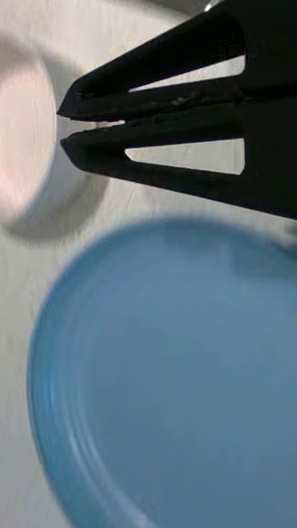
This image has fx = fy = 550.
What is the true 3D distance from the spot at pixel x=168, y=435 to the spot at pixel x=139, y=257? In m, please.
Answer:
~0.097 metres.
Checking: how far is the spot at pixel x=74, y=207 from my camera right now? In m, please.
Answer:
~0.335 metres.
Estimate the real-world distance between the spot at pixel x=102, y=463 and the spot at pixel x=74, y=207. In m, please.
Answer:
~0.149 metres.
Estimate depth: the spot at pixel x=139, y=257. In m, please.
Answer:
~0.311 metres.
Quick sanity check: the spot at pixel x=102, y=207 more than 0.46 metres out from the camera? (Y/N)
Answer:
N.
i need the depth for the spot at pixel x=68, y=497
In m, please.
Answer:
~0.332 metres.
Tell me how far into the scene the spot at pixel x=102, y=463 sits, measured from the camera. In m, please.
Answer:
~0.336 metres.
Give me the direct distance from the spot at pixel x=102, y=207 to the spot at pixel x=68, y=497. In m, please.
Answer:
~0.165 metres.
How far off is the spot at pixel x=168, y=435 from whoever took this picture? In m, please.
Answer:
~0.318 metres.
